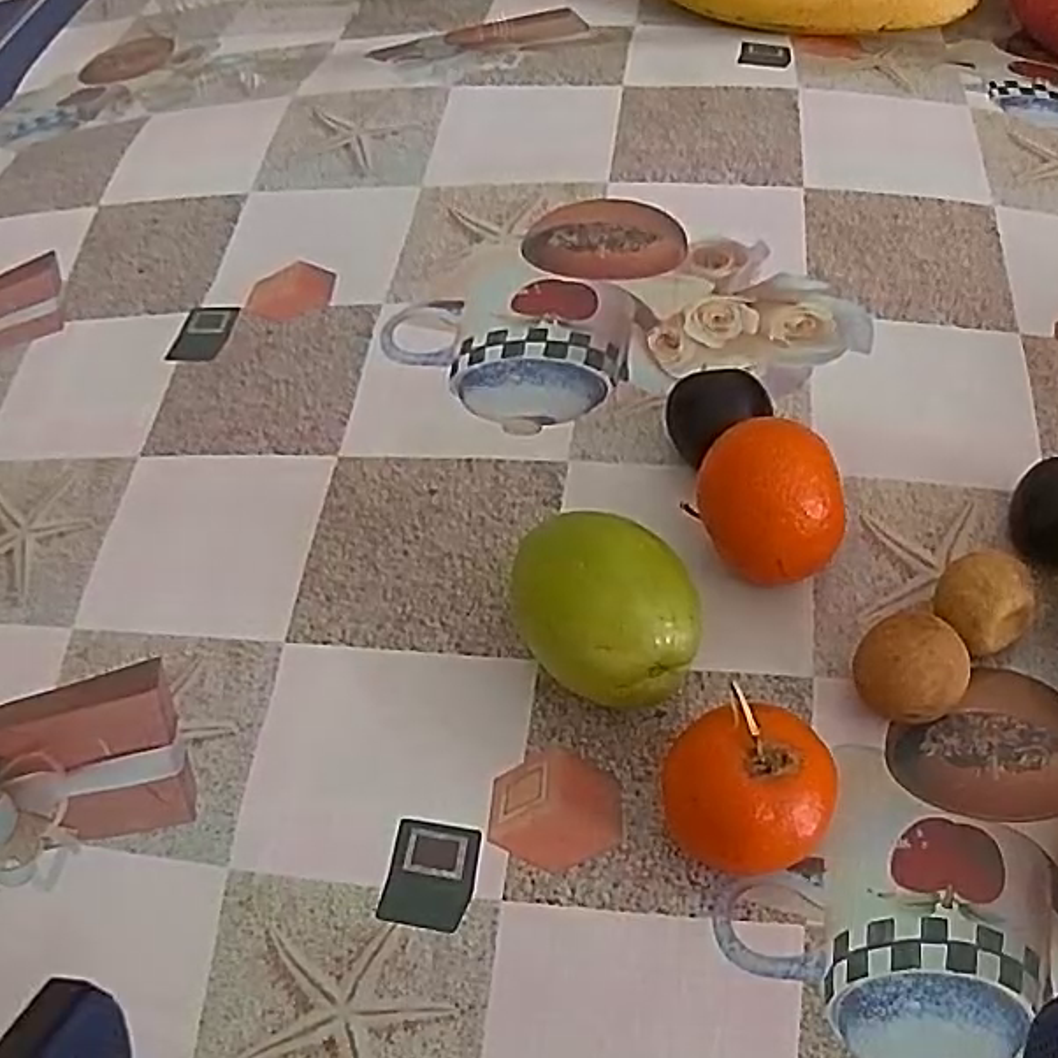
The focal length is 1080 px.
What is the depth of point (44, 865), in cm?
24.8
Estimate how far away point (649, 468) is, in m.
0.287
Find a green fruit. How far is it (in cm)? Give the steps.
Location: (601, 596)
Opposite edges: (605, 514), (605, 705)
Size in the image = 705 − 514 = 191 px
Actual size ≈ 4.3 cm
Depth = focal length × actual size / size in the image = 1080 × 4.3 / 191 = 24.3 cm
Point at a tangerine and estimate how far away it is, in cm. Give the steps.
Location: (768, 485)
Opposite edges: (739, 424), (805, 578)
Size in the image = √((805 − 739)² + (578 − 424)²) = 168 px
Actual size ≈ 3.9 cm
Depth = focal length × actual size / size in the image = 1080 × 3.9 / 168 = 25.1 cm
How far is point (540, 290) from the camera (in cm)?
32.3
